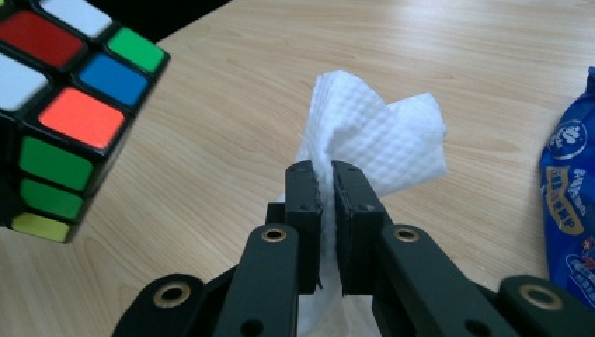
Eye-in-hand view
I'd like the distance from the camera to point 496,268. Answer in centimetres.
15
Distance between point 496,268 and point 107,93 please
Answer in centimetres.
18
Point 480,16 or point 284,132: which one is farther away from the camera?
point 480,16
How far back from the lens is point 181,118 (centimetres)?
30
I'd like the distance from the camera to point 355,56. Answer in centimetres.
32
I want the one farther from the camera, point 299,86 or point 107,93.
point 299,86
